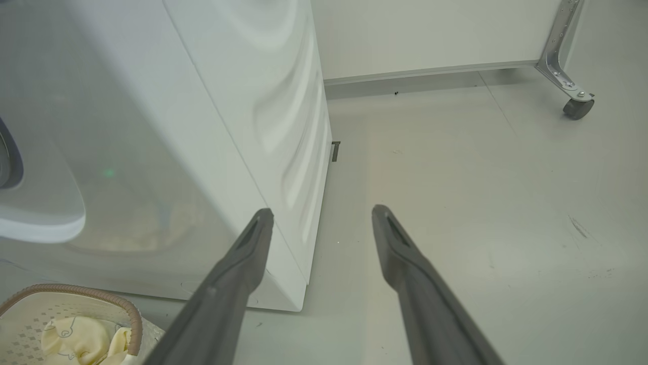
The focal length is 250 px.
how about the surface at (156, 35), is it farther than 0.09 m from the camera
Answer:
yes
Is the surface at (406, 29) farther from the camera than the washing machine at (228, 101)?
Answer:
yes
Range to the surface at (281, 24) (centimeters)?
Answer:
30.0 cm
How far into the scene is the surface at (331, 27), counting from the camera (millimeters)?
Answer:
630 mm
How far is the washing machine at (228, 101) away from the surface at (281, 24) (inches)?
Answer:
6.6 in
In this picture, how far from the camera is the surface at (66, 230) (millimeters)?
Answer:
277 mm
